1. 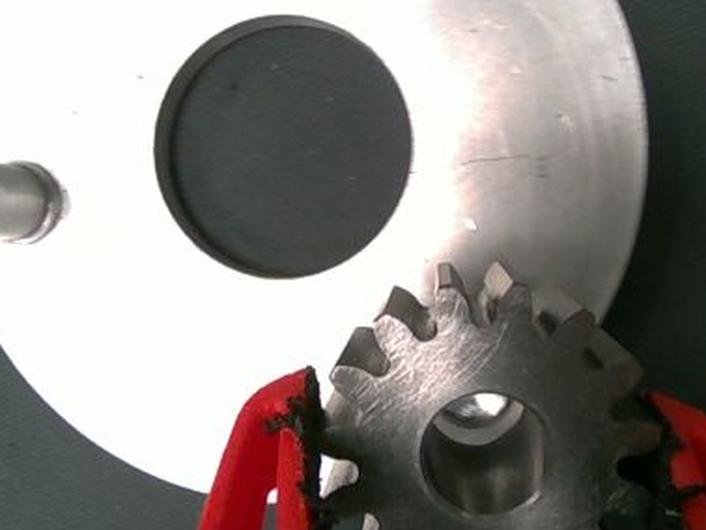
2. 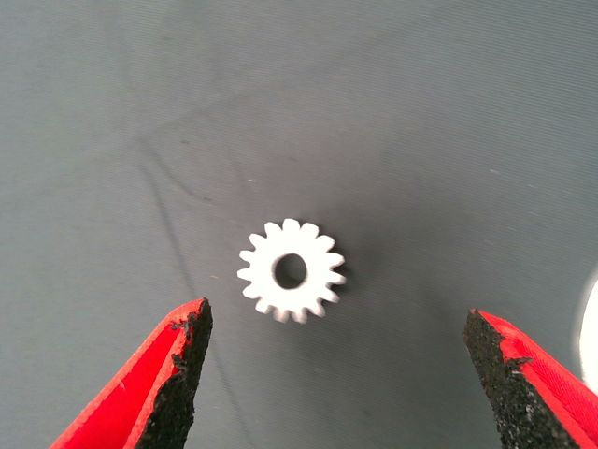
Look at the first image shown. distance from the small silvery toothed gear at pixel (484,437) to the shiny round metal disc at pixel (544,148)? 5.8 cm
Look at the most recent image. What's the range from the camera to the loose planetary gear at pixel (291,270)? 15.6 cm
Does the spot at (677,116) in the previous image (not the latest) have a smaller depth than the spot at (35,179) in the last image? Yes
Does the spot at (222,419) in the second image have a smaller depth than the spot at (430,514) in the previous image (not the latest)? No
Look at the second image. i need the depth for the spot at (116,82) 17.2 cm
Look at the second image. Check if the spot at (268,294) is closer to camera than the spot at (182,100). Yes
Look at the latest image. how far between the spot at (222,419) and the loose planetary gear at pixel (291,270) 8.2 cm
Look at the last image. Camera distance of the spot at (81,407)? 18.0 cm
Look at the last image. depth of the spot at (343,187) 16.2 cm
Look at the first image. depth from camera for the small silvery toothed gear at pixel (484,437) 9.6 cm
